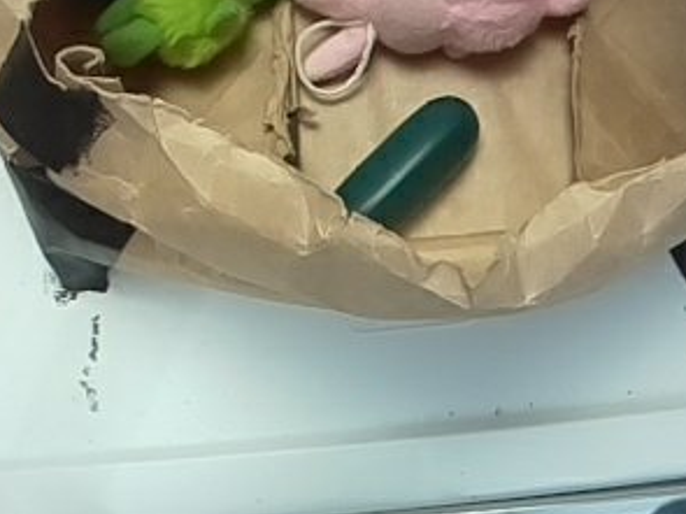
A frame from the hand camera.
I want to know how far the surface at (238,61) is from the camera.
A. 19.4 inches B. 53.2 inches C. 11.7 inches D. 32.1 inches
C.
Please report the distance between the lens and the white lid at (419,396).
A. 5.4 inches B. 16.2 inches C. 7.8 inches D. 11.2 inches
D.
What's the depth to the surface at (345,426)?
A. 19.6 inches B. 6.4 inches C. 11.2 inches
C.
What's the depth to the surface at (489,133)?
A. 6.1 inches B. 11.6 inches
B.
